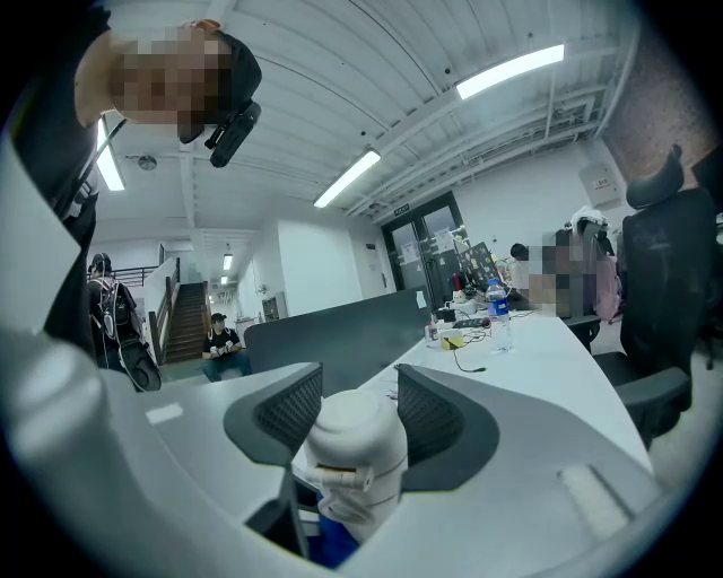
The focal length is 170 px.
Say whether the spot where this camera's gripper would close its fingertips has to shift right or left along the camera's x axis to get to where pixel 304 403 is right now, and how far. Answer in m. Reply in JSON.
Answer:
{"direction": "left", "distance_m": 0.026}

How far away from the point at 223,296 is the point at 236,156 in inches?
178.01

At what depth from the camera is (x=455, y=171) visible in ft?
8.530

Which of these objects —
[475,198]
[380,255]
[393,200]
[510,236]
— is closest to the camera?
[510,236]

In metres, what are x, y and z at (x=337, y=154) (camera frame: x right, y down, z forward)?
(-0.341, -1.738, 1.997)

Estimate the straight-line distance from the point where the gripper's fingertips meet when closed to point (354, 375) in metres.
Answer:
0.387

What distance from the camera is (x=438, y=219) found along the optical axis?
3383 mm

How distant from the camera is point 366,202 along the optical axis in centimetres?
307.9

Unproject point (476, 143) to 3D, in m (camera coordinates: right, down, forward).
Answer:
(1.654, -2.009, 1.803)

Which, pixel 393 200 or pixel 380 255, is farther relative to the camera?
pixel 380 255

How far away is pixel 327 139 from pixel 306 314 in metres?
2.277

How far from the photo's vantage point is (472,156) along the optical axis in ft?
7.261

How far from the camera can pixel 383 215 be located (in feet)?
12.206

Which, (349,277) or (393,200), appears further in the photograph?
(393,200)

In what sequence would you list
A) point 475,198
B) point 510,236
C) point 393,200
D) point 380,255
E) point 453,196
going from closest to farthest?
point 510,236 → point 475,198 → point 453,196 → point 393,200 → point 380,255

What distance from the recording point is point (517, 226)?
2.261m

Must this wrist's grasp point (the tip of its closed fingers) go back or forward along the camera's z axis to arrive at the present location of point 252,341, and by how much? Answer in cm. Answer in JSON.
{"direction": "forward", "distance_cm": 17.4}

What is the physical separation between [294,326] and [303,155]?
95.05 inches

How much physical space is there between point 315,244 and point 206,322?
12.758ft

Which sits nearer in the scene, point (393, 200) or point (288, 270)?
point (288, 270)

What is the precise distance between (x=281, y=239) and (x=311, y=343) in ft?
8.022

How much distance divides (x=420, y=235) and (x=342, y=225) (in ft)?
5.783

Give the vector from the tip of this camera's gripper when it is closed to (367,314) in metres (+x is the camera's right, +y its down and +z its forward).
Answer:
(0.023, 0.046, 0.409)

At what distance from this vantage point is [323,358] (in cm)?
38.2

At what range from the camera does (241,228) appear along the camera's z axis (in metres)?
2.948

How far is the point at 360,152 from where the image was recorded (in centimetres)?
205.9

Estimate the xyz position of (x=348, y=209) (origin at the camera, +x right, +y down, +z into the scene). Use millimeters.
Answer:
(-275, -1448, 3255)
